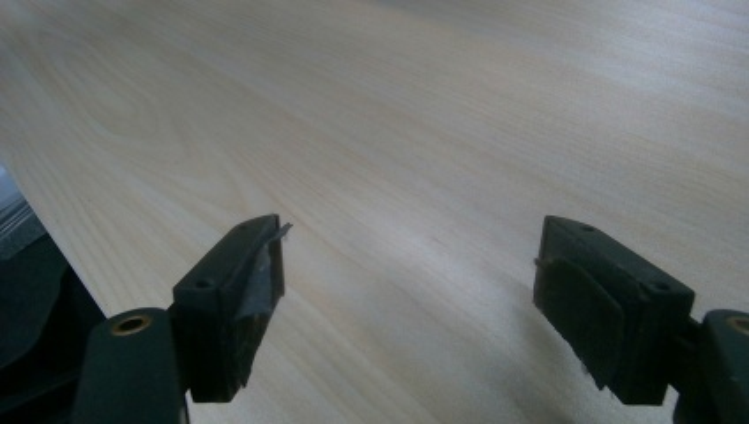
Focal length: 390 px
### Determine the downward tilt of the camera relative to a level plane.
59°

